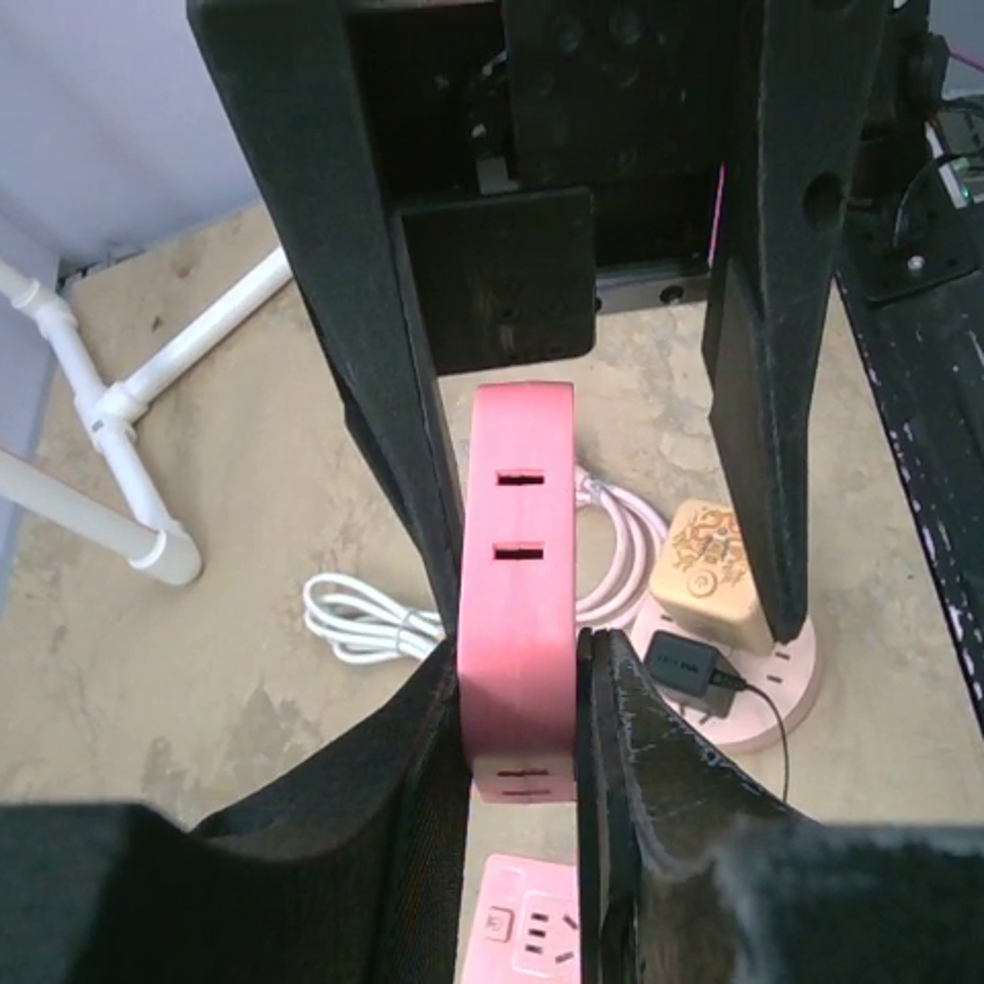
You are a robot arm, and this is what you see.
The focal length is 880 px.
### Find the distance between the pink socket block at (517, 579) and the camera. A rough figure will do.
125 millimeters.

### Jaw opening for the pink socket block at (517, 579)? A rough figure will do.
15 millimeters.

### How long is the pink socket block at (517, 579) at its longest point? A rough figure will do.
65 millimeters.

